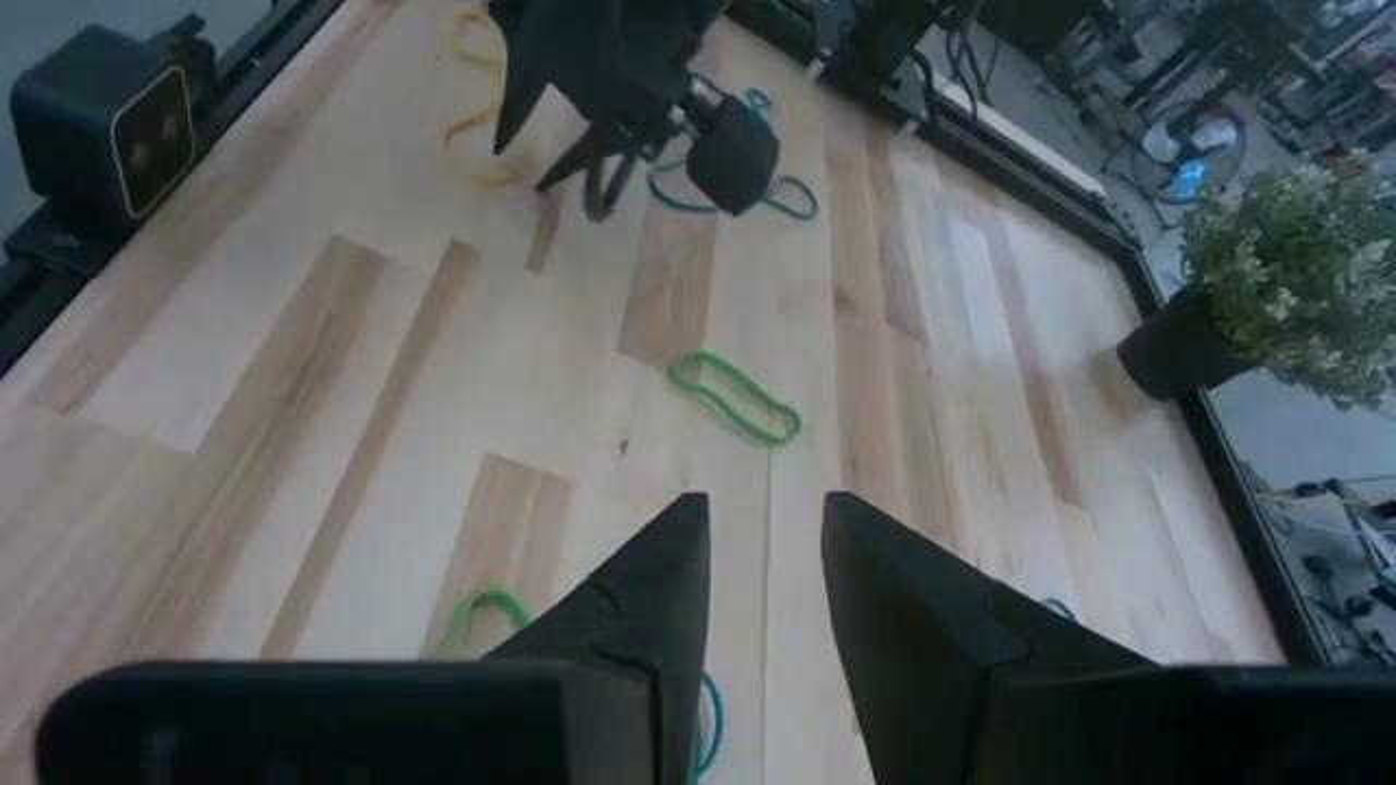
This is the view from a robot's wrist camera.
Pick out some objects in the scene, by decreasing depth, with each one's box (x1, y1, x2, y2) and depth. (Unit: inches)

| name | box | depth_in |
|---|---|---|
| potted plant | [1117, 153, 1396, 410] | 19.5 |
| green rubber band | [667, 351, 803, 447] | 14.1 |
| green rubber band | [438, 589, 530, 659] | 9.5 |
| black camera | [11, 17, 214, 229] | 8.5 |

